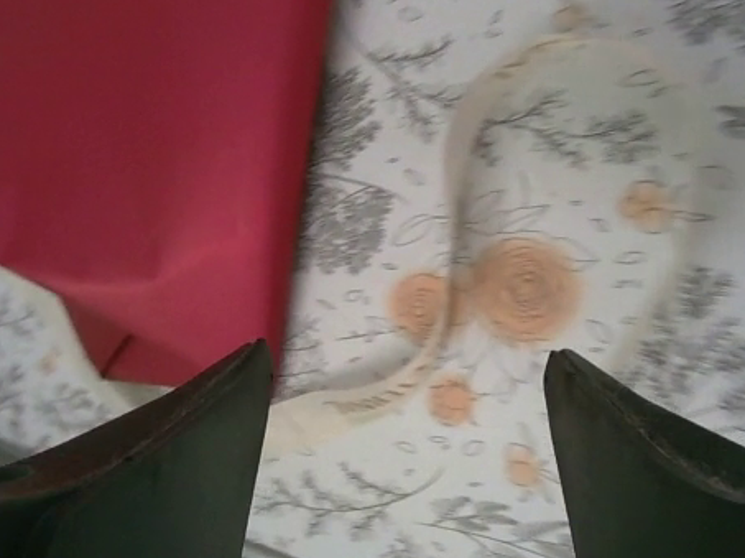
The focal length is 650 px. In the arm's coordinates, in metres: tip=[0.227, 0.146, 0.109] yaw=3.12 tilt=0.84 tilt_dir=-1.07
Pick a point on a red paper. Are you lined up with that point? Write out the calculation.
Red paper: at (106, 48)
Going straight down, the gripper lands at: (542, 293)
Error right in the picture ≈ -0.162 m
Error up in the picture ≈ 0.091 m
Picture right, in the arm's axes = (cos(yaw), sin(yaw)) = (cos(3.12), sin(3.12)) = (-1.000, 0.022)
Picture up, in the arm's axes = (-sin(yaw), cos(yaw)) = (-0.022, -1.000)
Move = error right × picture right + error up × picture up = -0.162 × (-1.000, 0.022) + 0.091 × (-0.022, -1.000) = (0.160, -0.095) m
Target = tip + move = (0.227, 0.146) + (0.160, -0.095) = (0.387, 0.051) m
Length of the move = √(0.160² + (-0.095)²) = 0.186 m
Lined up (within 0.02 m)? 0.186 ≥ 0.02, so no
